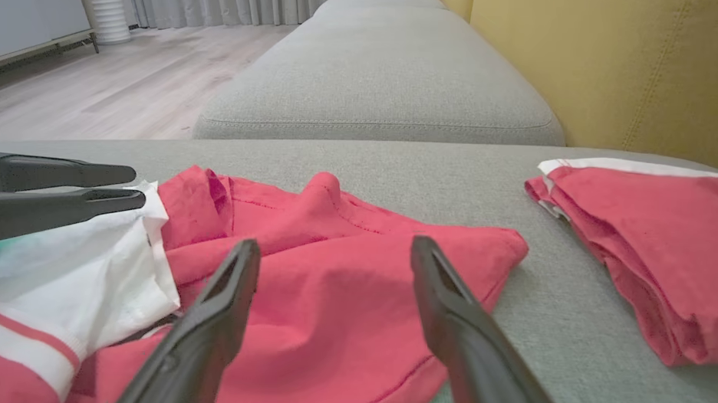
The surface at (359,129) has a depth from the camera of 52.1 cm.
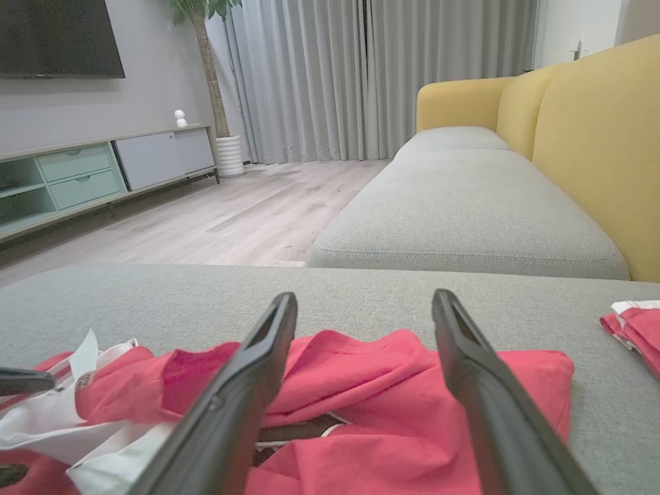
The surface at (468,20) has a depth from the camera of 294.0 cm.
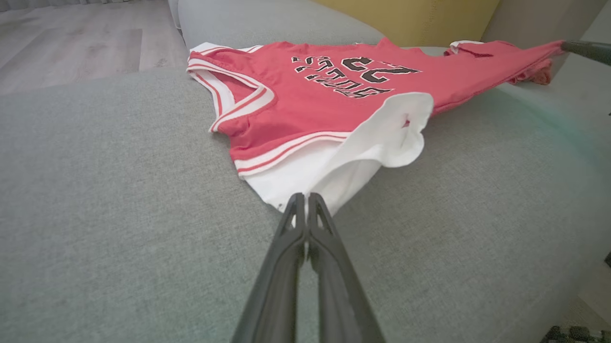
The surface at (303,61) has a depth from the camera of 33.4 cm.
